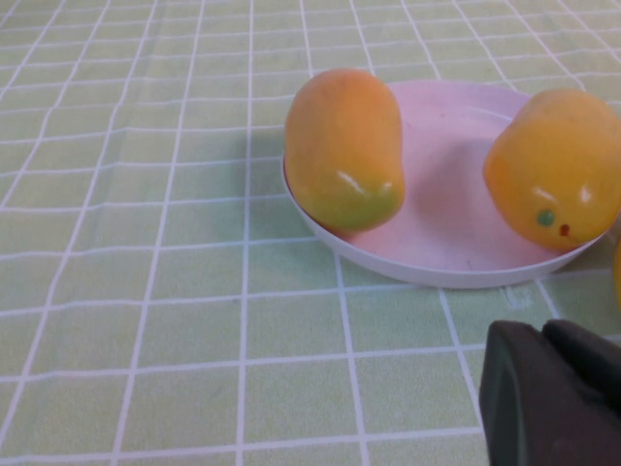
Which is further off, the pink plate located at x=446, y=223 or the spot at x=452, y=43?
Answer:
Looks like the spot at x=452, y=43.
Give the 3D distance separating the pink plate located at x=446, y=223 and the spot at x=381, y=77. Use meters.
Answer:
approx 0.180 m
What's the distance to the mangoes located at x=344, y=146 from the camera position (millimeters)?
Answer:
That's 284 mm.
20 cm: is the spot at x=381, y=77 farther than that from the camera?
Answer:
yes
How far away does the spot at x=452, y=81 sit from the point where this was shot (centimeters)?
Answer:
40.7 cm.
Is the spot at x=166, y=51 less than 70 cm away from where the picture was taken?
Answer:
yes
